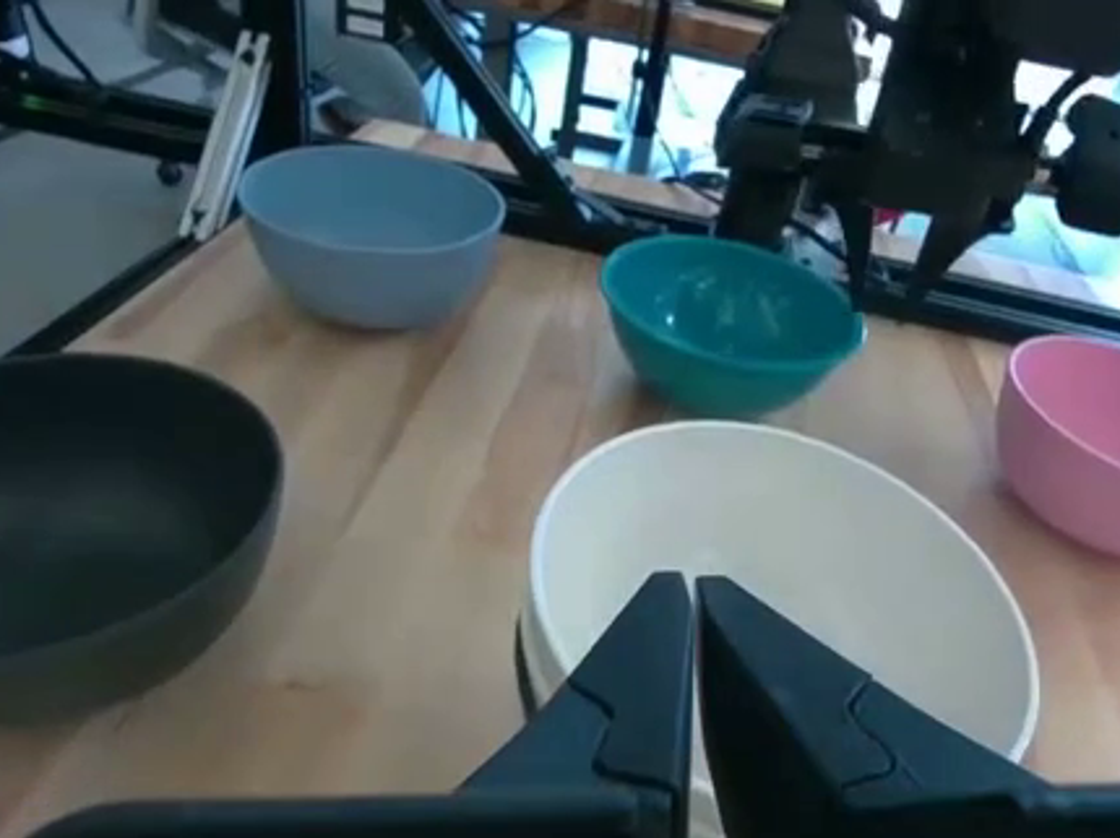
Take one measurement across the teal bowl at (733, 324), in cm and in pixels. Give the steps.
Real size ≈ 13.9 cm
Edge pixels: (616, 327), (863, 327)
Apparent size = 863 - 616 = 247 px
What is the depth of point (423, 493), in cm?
40.6
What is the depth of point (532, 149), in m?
0.606
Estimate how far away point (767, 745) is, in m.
0.076
